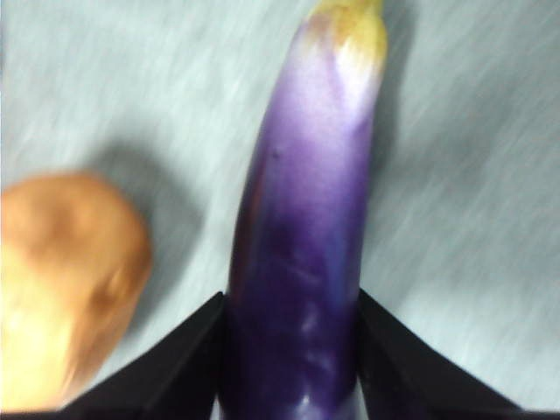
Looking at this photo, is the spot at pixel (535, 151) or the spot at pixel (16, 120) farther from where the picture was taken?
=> spot at pixel (16, 120)
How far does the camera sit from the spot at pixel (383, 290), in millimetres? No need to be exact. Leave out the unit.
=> 130
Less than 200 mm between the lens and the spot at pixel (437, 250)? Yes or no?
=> yes
